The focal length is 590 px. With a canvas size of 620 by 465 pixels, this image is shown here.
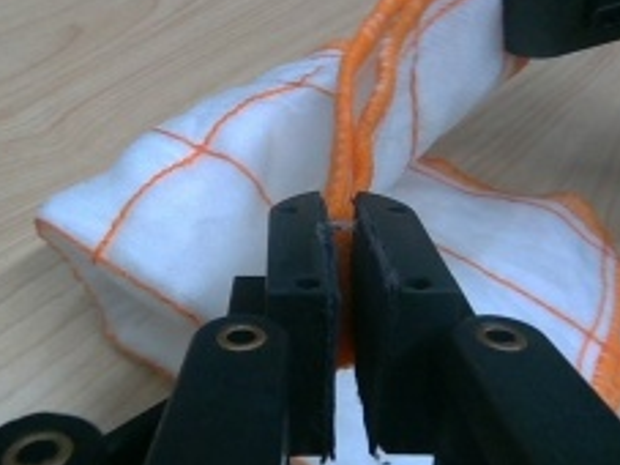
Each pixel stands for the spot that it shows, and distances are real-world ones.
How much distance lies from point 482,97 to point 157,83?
5.34 inches

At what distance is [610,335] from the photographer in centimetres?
20.2

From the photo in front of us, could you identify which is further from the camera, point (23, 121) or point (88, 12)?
point (88, 12)

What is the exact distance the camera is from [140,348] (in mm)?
161

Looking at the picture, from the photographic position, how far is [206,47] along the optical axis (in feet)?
0.853

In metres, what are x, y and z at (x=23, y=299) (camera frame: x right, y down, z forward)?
(-0.085, 0.020, 0.171)

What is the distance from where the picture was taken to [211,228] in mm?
133

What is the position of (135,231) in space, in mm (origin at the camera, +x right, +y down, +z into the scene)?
(-40, 0, 134)

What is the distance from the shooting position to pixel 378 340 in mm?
78

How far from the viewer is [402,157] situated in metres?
0.153

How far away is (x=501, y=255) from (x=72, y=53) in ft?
0.617

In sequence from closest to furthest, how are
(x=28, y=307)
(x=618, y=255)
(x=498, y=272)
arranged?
(x=28, y=307), (x=498, y=272), (x=618, y=255)

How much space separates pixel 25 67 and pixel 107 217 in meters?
0.132

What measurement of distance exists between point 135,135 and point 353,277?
15.1 cm

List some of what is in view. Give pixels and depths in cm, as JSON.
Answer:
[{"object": "cloth", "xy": [249, 184], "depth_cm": 13.6}]

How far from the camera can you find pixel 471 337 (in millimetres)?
70

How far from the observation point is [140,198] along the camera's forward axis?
0.457ft

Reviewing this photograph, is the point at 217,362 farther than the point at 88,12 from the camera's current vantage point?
No
